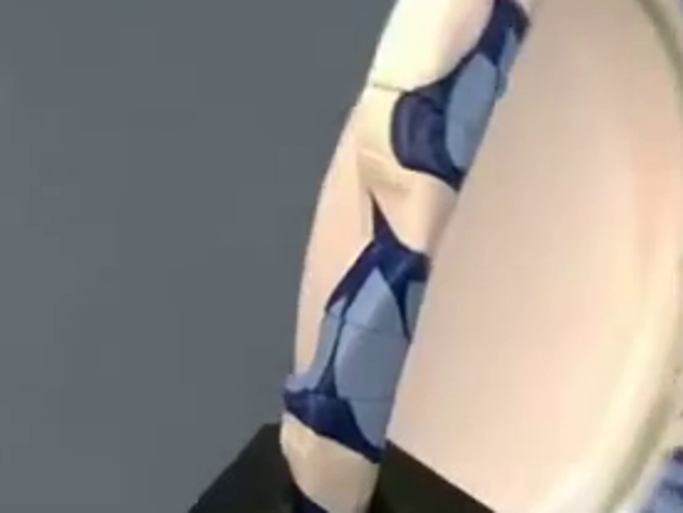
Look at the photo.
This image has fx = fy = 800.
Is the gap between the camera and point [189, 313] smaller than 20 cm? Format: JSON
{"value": false}
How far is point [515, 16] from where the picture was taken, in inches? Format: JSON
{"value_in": 3.0}
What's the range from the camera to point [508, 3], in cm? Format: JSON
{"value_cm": 7.6}
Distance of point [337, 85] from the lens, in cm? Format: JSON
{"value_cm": 24.2}
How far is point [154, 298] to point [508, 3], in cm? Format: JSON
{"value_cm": 18.9}
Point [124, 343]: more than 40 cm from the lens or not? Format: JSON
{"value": false}
